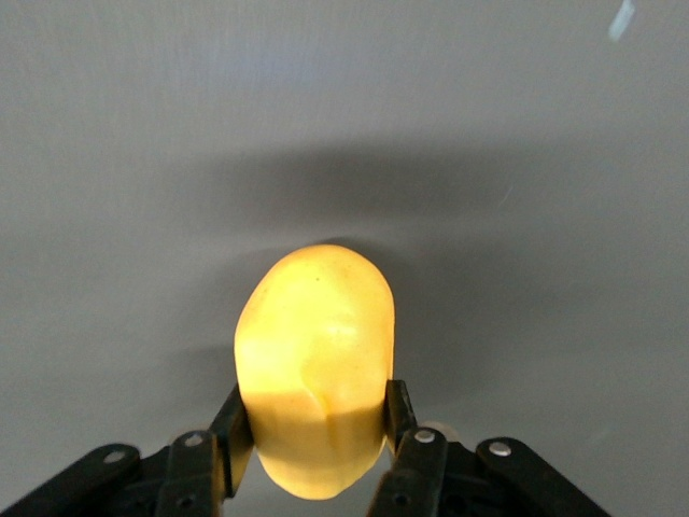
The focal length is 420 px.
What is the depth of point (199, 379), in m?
0.189
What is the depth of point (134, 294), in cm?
17.2
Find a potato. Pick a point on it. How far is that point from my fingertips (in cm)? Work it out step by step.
Where the fingertips would meet: pixel (321, 420), depth ~ 16.4 cm
Potato: pixel (314, 336), depth ~ 13.4 cm
Forward = object depth - fingertip depth = 13.4 - 16.4 = -3.0 cm
Right of the fingertips ~ 0.0 cm
Down from the fingertips ~ -3.9 cm
Total distance = sqrt(forward**2 + right**2 + down**2) = sqrt((-3.0)**2 + 0.0**2 + (-3.9)**2) = 4.9 cm
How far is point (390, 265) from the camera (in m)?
0.176
